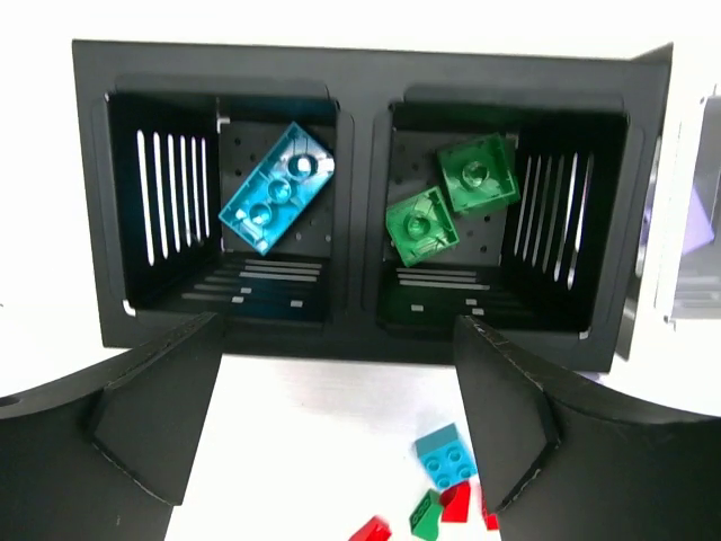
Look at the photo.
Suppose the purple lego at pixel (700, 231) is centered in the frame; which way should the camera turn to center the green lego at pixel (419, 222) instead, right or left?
left

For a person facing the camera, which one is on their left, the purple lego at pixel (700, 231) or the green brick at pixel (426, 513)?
the purple lego

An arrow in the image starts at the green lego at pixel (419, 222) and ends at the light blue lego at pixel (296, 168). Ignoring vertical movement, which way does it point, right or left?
left

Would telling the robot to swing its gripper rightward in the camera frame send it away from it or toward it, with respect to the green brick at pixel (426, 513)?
toward it

